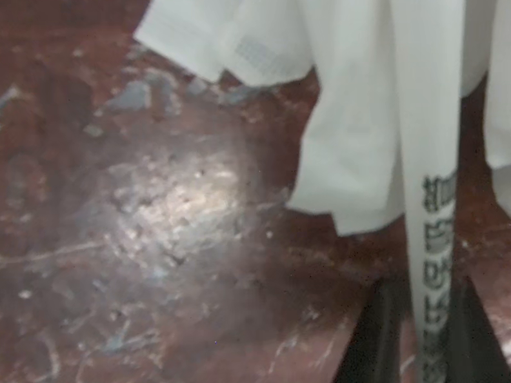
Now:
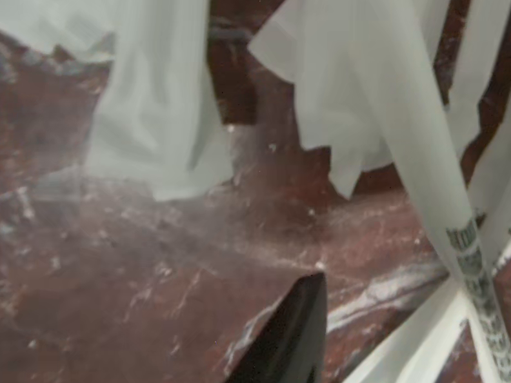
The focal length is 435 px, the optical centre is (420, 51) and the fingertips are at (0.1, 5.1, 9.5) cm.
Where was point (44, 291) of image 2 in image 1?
[191, 340]
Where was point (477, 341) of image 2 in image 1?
out of view
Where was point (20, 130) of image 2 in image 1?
[180, 165]
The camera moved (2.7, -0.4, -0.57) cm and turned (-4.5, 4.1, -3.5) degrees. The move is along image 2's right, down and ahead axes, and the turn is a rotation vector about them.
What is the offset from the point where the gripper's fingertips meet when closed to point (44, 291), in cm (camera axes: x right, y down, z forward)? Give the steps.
In image 1: (191, 340)
Lens distortion: small
With the camera's turn undone = (191, 340) rotated by (4.5, -4.1, 3.5) degrees = (145, 289)
Shift in x = 145 - 44 = 101 px
Pixels from centre = 145 - 420 = -275 px
Depth = (focal length * move right - pixels from centre * move ahead) / shift = (435 * 2.7 - (-275) * (-0.57)) / 101 = (1174.5 - 156.75) / 101 = 1017.75 / 101 = 10.1 cm
Right of the camera ≈ -8.8 cm
Down from the camera ≈ 5.3 cm
From the fingertips = (right, down, depth) - fingertips = (-8.8, 5.3, 10.1) - (0.1, 5.1, 9.5) = (-8.9, 0.2, 0.6) cm
Between the fingers? no
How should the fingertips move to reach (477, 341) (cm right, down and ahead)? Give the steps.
In image 1: out of view, so can't triangulate
Depth ≈ 10.7 cm
Right of the camera ≈ 1.4 cm
Down from the camera ≈ 6.7 cm
From the fingertips = (right, down, depth) - fingertips = (1.4, 6.7, 10.7) - (0.1, 5.1, 9.5) = (1.3, 1.6, 1.2) cm
Between the fingers? no
